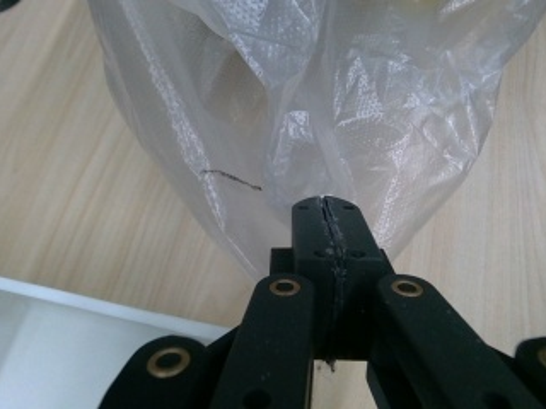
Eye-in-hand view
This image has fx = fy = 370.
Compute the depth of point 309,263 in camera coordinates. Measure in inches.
3.2
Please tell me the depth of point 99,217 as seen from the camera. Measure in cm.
24.6
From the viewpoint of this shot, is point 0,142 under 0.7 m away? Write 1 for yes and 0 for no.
1
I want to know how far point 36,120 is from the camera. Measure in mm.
281
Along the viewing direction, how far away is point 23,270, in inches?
9.5
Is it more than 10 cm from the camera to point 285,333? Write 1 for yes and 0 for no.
0
